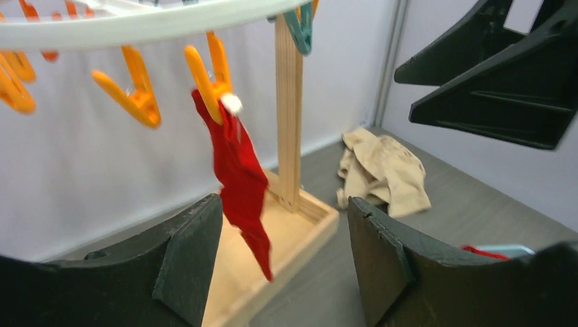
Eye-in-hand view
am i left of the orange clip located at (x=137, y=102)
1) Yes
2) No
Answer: 2)
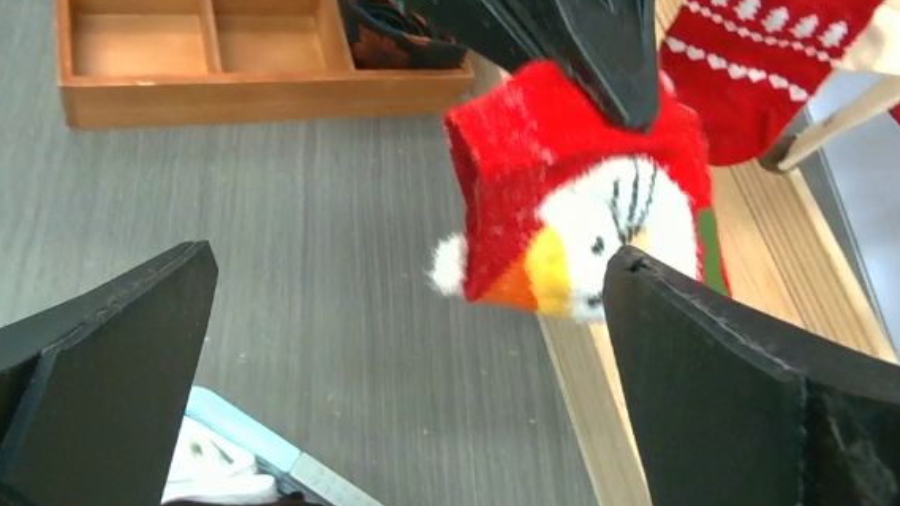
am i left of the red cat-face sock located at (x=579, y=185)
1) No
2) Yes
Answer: 2)
